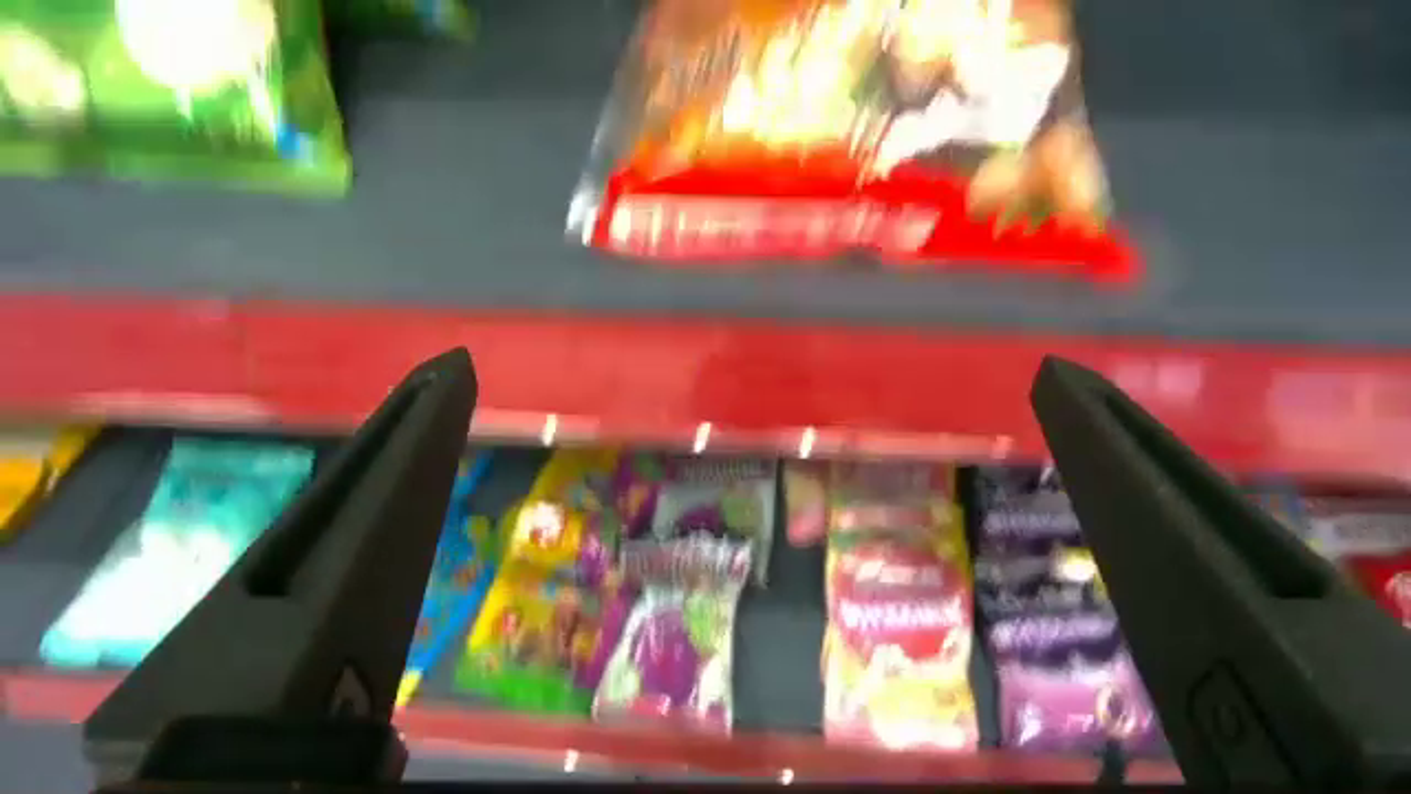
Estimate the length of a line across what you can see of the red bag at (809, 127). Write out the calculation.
Real size ≈ 15.7 cm
Endpoints: (602, 119), (1093, 139)
Size in the image = √((1093 − 602)² + (139 − 119)²) = 491 px
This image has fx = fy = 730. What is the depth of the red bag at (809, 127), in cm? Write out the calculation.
Distance = focal length × real size ÷ size in the image = 730 × 15.7 ÷ 491 = 23.3 cm
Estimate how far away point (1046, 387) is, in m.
0.128
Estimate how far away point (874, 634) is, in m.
0.561
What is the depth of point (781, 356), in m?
0.213
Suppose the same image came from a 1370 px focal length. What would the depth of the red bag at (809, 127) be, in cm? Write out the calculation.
Distance = focal length × real size ÷ size in the image = 1370 × 15.7 ÷ 491 = 43.8 cm
